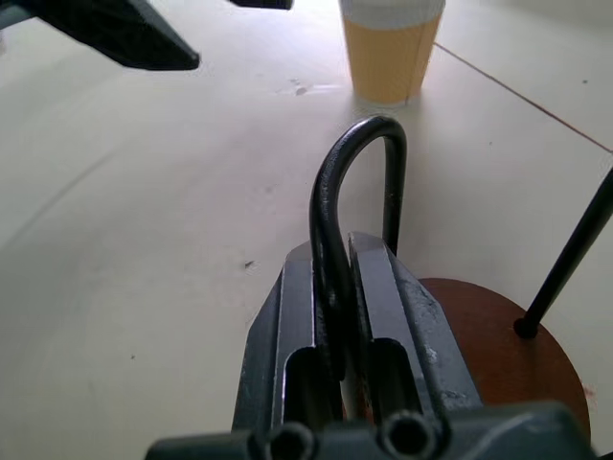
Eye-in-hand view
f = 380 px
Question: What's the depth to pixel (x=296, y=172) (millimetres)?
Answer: 262 mm

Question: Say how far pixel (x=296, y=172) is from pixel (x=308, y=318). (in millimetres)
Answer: 203 mm

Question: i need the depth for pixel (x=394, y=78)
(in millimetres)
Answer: 259 mm

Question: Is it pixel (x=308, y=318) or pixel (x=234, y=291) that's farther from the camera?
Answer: Pixel (x=234, y=291)

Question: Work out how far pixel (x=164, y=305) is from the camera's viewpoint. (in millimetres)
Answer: 215 mm

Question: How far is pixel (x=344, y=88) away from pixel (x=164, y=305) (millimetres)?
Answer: 217 mm

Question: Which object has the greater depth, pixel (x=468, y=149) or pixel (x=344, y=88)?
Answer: Pixel (x=344, y=88)

